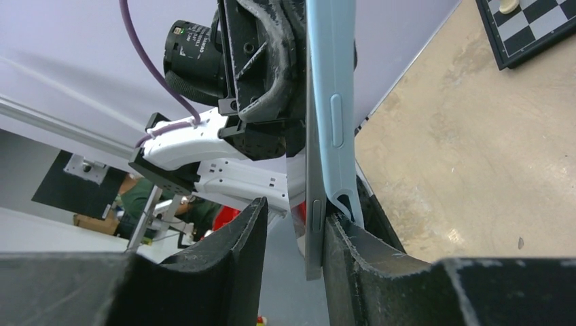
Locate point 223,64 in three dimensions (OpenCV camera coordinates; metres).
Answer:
(-0.058, -0.084, 0.243)

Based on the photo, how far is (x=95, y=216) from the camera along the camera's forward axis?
105.8 centimetres

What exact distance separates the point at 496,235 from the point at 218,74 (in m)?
0.38

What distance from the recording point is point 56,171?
1.01m

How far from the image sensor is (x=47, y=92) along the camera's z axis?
77.6 cm

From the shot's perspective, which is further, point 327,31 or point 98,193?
point 98,193

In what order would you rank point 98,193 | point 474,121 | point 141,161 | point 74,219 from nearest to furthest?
point 141,161, point 474,121, point 98,193, point 74,219

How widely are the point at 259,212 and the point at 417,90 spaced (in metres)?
0.58

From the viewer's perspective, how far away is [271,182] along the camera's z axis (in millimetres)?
505

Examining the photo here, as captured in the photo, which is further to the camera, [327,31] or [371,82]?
[371,82]

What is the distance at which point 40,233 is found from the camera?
2469 millimetres

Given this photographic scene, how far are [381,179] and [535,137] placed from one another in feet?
0.89

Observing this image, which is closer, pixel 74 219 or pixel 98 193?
pixel 98 193

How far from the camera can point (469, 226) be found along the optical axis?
409 millimetres

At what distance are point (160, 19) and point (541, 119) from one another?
71.6 centimetres

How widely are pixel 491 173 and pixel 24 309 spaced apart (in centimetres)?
48.6

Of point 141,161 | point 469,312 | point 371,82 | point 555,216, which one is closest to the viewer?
point 469,312

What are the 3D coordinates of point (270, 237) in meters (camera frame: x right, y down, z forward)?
(-0.073, 0.224, 0.939)

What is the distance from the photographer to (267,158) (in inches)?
12.99

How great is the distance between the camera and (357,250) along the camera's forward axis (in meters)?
0.08

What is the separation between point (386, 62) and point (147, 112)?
2.126 ft

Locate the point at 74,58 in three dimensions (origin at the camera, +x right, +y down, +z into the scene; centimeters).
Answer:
(-54.1, -26.7, 71.8)

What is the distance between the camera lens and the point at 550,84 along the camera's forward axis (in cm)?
38.5
